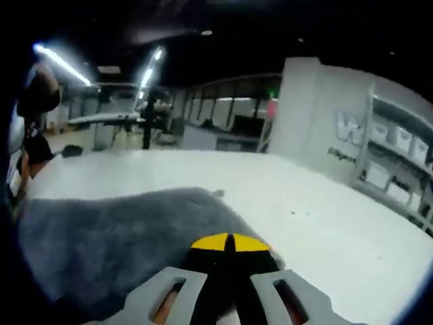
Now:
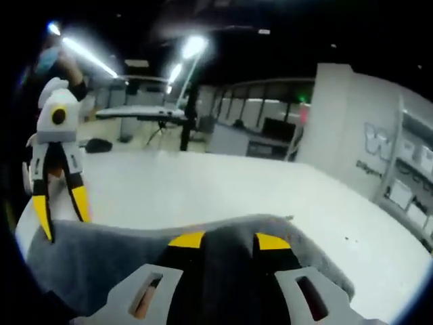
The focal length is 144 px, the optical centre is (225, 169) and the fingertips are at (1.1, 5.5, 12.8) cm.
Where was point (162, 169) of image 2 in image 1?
[127, 167]
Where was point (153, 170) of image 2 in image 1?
[119, 169]
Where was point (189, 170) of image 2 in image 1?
[151, 167]
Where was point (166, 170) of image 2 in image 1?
[130, 168]
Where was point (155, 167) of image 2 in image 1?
[121, 166]
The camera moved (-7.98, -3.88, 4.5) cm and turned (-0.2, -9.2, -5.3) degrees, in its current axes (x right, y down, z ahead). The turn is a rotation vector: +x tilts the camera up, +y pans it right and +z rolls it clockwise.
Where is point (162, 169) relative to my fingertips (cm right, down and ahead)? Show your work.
In image 1: (127, 167)
Lens distortion: too large to triangulate
Depth by eye ≈ 30.6 cm
Right of the camera ≈ -14.4 cm
Down from the camera ≈ 0.1 cm
Offset = (right, down, depth) − fingertips = (-14.4, 0.1, 30.6) − (1.1, 5.5, 12.8) = (-15.5, -5.4, 17.8) cm
Is that point where the fingertips would close? no
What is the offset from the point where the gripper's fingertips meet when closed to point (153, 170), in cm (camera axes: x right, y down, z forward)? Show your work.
In image 1: (119, 169)
Lens distortion: too large to triangulate
Depth by eye ≈ 28.9 cm
Right of the camera ≈ -16.0 cm
Down from the camera ≈ 0.3 cm
Offset = (right, down, depth) − fingertips = (-16.0, 0.3, 28.9) − (1.1, 5.5, 12.8) = (-17.1, -5.2, 16.1) cm
Is that point where the fingertips would close? no
